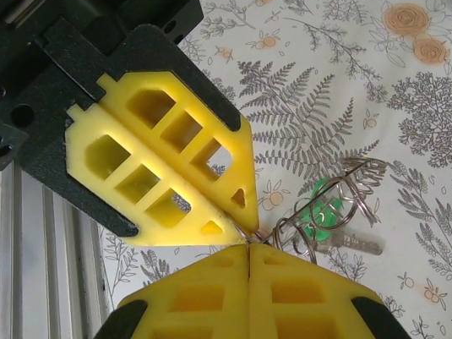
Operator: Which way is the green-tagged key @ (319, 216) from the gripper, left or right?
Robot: right
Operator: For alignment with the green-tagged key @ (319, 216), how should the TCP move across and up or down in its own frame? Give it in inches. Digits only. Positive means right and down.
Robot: [2.2, 3.3]
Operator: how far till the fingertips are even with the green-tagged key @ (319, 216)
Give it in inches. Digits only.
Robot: 4.9
